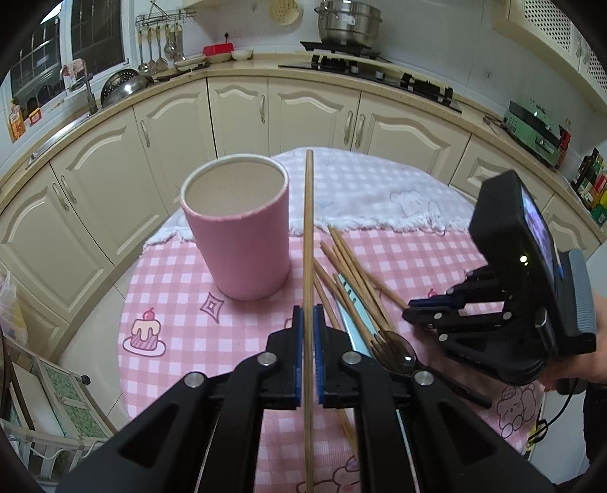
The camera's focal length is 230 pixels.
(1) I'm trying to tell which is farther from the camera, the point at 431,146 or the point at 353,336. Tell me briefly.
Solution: That's the point at 431,146.
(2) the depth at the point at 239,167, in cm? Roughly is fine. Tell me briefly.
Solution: Close to 18 centimetres.
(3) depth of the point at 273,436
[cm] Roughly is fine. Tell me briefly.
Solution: Approximately 14 centimetres.
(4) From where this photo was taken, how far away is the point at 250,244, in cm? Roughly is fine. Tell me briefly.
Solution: Estimated at 16 centimetres.
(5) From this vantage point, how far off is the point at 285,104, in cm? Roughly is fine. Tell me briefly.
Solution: Maybe 83 centimetres.
